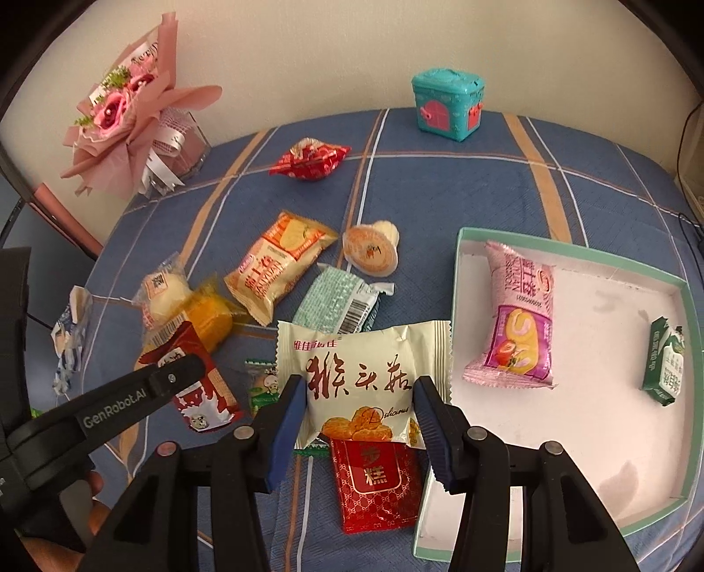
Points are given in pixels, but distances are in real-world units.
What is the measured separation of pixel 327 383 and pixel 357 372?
0.55 inches

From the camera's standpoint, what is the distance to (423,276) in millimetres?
211

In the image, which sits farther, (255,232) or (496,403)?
(255,232)

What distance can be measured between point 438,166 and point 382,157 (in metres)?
0.068

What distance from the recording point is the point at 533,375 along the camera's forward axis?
0.456ft

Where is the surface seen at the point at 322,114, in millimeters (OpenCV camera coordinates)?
(-65, -364, 406)

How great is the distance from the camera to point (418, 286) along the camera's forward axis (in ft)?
0.685

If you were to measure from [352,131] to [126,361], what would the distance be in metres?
0.438

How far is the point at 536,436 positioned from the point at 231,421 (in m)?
0.211

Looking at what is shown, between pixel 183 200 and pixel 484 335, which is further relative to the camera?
pixel 183 200

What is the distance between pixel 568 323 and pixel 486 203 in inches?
5.31

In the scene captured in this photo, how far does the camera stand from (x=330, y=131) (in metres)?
0.341

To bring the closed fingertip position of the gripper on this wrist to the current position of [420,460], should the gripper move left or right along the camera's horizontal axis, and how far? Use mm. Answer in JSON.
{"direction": "right", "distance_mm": 40}

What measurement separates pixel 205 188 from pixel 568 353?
1.677 ft

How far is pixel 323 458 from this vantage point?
0.557ft

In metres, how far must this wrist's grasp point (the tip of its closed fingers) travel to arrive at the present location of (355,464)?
0.069

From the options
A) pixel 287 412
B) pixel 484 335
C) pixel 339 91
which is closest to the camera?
pixel 287 412

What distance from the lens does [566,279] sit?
0.179 metres

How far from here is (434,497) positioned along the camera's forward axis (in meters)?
0.140

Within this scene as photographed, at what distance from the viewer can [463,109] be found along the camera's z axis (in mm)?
236

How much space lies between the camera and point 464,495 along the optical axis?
13.6 cm

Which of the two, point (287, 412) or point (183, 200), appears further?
point (183, 200)

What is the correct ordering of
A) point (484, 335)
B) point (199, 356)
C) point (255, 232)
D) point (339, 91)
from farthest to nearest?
point (339, 91) > point (255, 232) > point (484, 335) > point (199, 356)

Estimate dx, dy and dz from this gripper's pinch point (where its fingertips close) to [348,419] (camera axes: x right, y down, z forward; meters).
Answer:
(-0.005, 0.011, -0.019)

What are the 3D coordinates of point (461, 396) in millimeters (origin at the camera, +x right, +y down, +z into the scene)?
(70, 58, 165)

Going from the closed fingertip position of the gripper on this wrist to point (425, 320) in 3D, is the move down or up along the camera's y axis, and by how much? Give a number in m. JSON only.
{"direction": "up", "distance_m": 0.029}

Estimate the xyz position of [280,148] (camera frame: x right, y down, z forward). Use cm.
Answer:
(-11.7, -24.6, 34.9)
